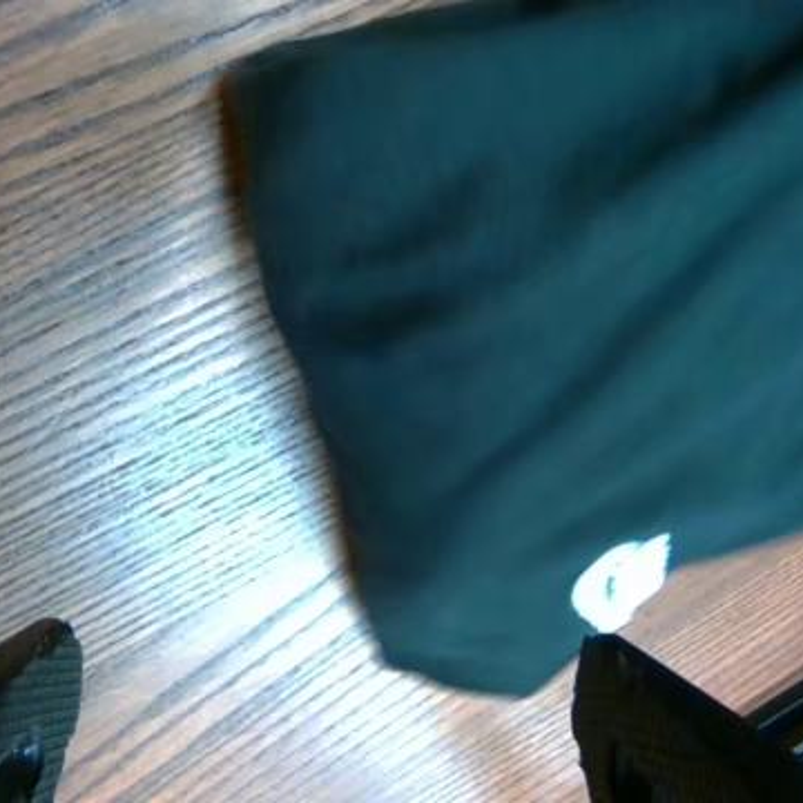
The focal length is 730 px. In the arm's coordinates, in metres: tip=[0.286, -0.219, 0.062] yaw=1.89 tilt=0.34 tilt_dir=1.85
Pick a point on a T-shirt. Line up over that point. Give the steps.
T-shirt: at (650, 221)
Spot straight below the gripper: (217, 415)
Gap right in the picture ≈ 0.097 m
Gap up in the picture ≈ 0.038 m
Picture right, in the arm's axes = (cos(yaw), sin(yaw)) = (cos(1.89), sin(1.89)) = (-0.314, 0.949)
Picture up, in the arm's axes = (-sin(yaw), cos(yaw)) = (-0.949, -0.314)
Move = gap right × picture right + gap up × picture up = 0.097 × (-0.314, 0.949) + 0.038 × (-0.949, -0.314) = (-0.067, 0.080) m
Target = tip + move = (0.286, -0.219) + (-0.067, 0.080) = (0.219, -0.139) m
Length of the move = √((-0.067)² + 0.080²) = 0.104 m
Lined up before the move (within 0.02 m)? 0.104 ≥ 0.02, so no
